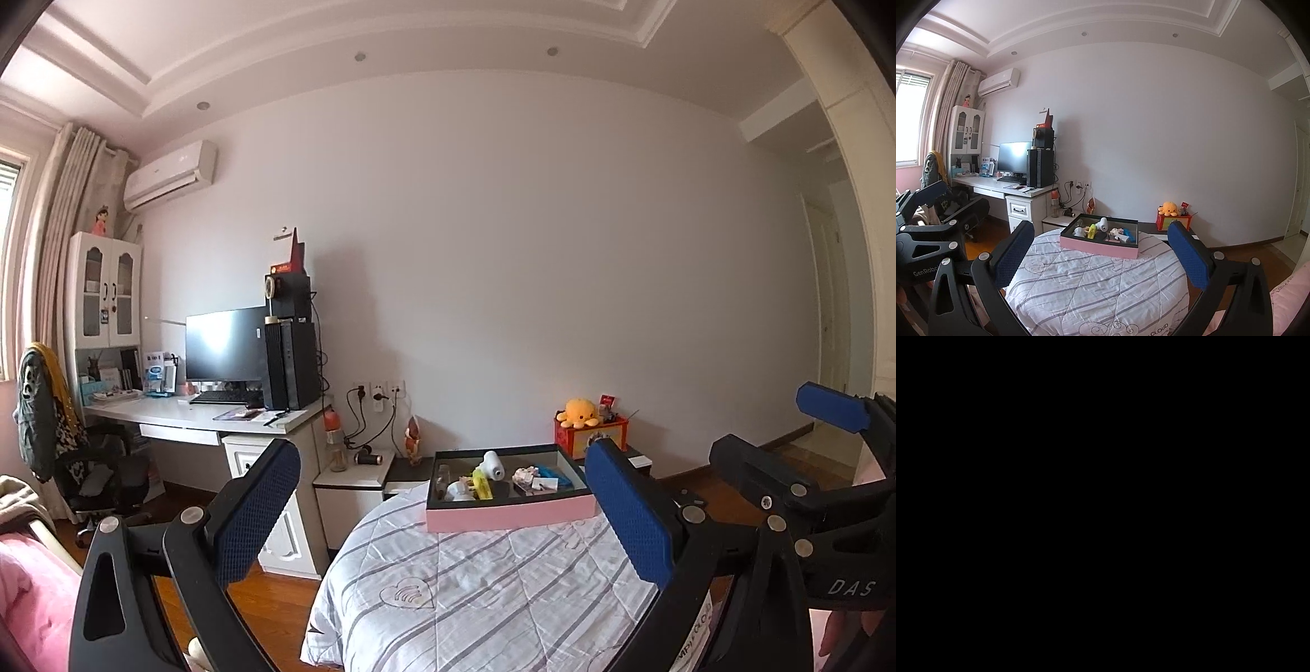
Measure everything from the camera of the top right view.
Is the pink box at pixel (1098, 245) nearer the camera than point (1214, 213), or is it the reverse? The pink box at pixel (1098, 245), it seems.
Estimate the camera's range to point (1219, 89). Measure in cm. Approximately 130 cm.
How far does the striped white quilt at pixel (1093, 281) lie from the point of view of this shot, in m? Approximately 0.36 m.
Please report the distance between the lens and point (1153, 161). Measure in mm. About 1533 mm from the camera.
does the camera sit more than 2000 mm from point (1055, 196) Nope.
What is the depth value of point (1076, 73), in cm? It's roughly 161 cm from the lens.
